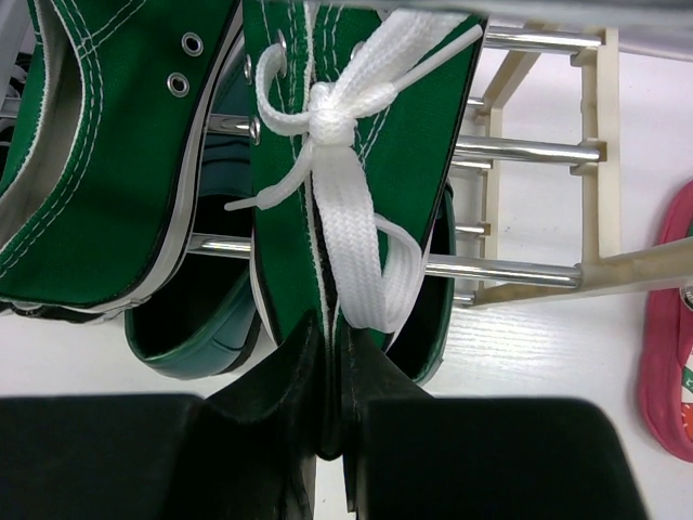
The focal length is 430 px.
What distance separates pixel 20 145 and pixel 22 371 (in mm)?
313

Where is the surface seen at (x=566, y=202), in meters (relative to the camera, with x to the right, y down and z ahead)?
(0.199, -0.056, 0.388)

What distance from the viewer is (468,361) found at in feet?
1.205

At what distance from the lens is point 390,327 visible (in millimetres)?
132

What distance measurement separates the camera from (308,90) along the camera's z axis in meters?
0.116

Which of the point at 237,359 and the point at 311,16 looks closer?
the point at 311,16

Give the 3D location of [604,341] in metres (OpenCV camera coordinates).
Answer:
(0.223, 0.069, 0.369)

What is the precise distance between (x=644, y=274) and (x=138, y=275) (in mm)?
187

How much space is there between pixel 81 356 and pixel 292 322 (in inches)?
12.47

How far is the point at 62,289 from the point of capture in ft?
0.459

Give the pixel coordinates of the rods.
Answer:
(510, 148)

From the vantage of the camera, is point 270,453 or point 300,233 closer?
point 270,453

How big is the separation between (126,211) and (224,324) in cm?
12.3

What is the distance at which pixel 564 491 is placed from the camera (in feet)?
0.095

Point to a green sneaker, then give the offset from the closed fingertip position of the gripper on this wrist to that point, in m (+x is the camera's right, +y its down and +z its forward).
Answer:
[283, 216], offset (-0.015, -0.034, -0.014)

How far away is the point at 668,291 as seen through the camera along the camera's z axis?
353 mm

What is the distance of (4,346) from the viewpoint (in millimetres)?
370

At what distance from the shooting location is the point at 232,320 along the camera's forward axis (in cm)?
26.3

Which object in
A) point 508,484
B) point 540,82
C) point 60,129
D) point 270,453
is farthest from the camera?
point 540,82
